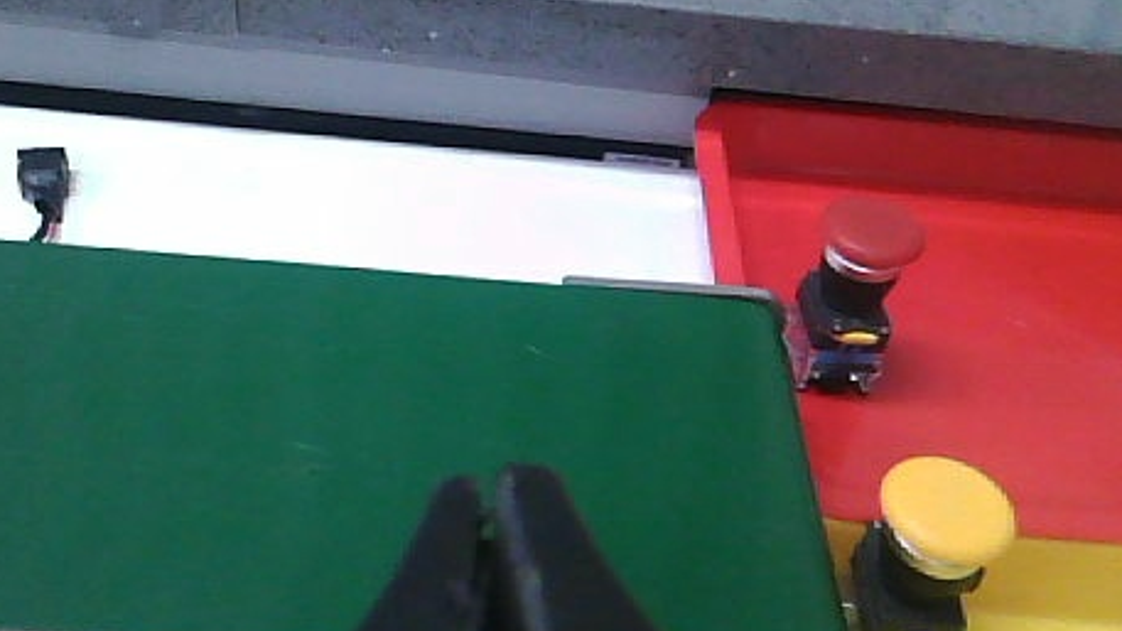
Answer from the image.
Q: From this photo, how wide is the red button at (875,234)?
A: 3.5 centimetres wide.
